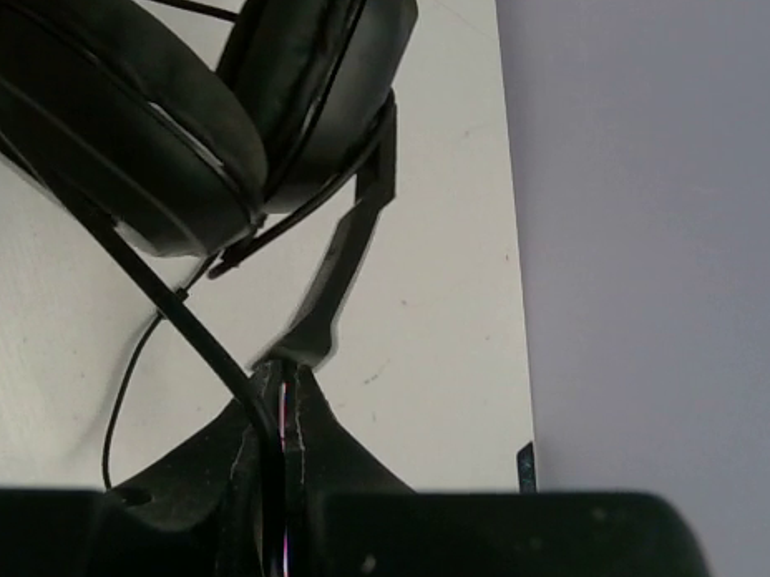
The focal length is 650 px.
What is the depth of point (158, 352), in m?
0.394
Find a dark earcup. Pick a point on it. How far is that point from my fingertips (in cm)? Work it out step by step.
Where the fingertips would meet: at (283, 375), depth ~ 14.9 cm
Dark earcup: at (156, 140), depth ~ 13.9 cm
Forward = object depth - fingertip depth = 13.9 - 14.9 = -1.0 cm
Right of the fingertips ~ -2.7 cm
Down from the fingertips ~ -5.2 cm
Total distance = sqrt(forward**2 + right**2 + down**2) = sqrt((-1.0)**2 + (-2.7)**2 + (-5.2)**2) = 5.9 cm
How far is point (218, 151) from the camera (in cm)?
14.3
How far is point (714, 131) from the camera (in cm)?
50.0
